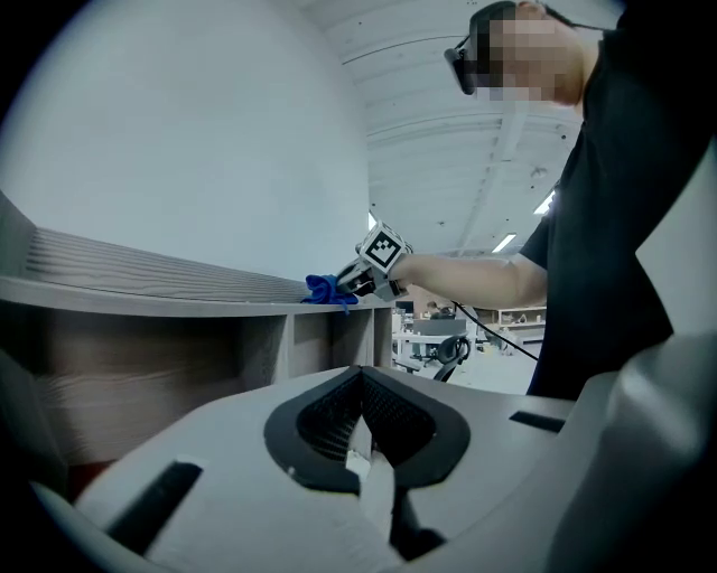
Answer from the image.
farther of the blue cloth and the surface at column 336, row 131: The surface at column 336, row 131
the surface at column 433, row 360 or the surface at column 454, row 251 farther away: The surface at column 454, row 251
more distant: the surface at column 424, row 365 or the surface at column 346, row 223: The surface at column 424, row 365
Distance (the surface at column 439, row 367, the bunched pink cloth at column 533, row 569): Bunched pink cloth not visible
